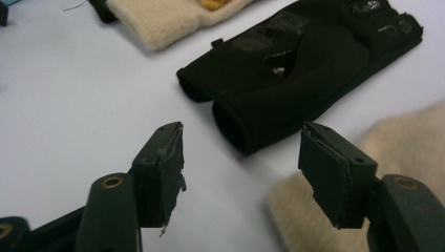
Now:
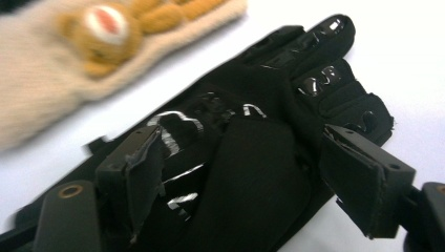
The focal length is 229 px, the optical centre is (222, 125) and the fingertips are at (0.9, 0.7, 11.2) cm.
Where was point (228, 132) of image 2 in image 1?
[306, 32]
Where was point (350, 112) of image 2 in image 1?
[390, 20]
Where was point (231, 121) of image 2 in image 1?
[307, 29]
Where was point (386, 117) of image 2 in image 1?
[417, 27]
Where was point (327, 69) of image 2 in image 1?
[372, 2]
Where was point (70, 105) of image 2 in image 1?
[195, 26]
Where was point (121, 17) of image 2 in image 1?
out of view
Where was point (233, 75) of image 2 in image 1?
[304, 7]
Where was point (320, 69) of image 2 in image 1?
[366, 2]
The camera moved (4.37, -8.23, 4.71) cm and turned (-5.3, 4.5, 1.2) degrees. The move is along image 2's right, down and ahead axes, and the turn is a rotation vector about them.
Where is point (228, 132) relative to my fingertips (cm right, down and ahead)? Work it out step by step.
Match in image 1: (306, 32)
Lens distortion: small
With the camera's turn undone = (306, 32) rotated by (5.3, -4.5, -1.2) degrees = (287, 7)
Parallax in y = 7 - 132 = -125 px
Pixels from centre = 7 - 125 = -118 px
Depth = (focal length × move down - pixels from centre × move ahead) / parallax = (229 × (-8.23) - (-118) × 4.71) / (-125) = (-1884.67 - (-555.78)) / (-125) = -1328.89 / (-125) = 10.6 cm
Right of the camera = (x - centre x) × depth / focal length = (228 - 222) × 10.6 / 229 = 0.3 cm
Down from the camera = (y - centre y) × depth / focal length = (132 - 125) × 10.6 / 229 = 0.3 cm
From the fingertips = (right, down, depth) - fingertips = (0.3, 0.3, 10.6) - (0.9, 0.7, 11.2) = (-0.6, -0.4, -0.6) cm
Is that point where the fingertips would close? yes
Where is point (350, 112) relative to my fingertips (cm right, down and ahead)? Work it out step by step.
Match in image 1: (390, 20)
Lens distortion: small
With the camera's turn undone = (390, 20) rotated by (5.3, -4.5, -1.2) degrees = (368, -4)
Parallax in y = -4 - 112 = -116 px
Pixels from centre = -4 - 125 = -129 px
Depth = (focal length × move down - pixels from centre × move ahead) / parallax = (229 × (-8.23) - (-129) × 4.71) / (-116) = (-1884.67 - (-607.59)) / (-116) = -1277.08 / (-116) = 11.0 cm
Right of the camera = (x - centre x) × depth / focal length = (350 - 222) × 11.0 / 229 = 6.1 cm
Down from the camera = (y - centre y) × depth / focal length = (112 - 125) × 11.0 / 229 = -0.6 cm
From the fingertips = (right, down, depth) - fingertips = (6.1, -0.6, 11.0) - (0.9, 0.7, 11.2) = (5.2, -1.3, -0.2) cm
Is that point where the fingertips would close? no
